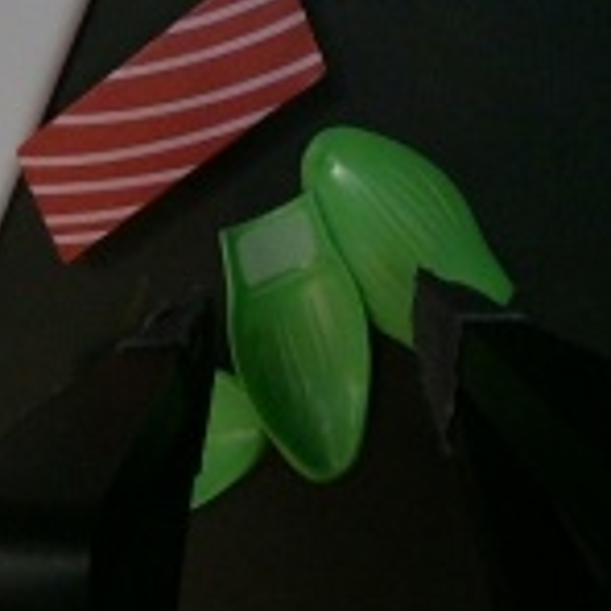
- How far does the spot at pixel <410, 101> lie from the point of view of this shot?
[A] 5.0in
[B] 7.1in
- [B]
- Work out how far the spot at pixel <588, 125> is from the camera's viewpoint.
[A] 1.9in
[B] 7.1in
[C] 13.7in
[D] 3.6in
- [B]
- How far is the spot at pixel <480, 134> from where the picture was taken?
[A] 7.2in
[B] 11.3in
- [A]
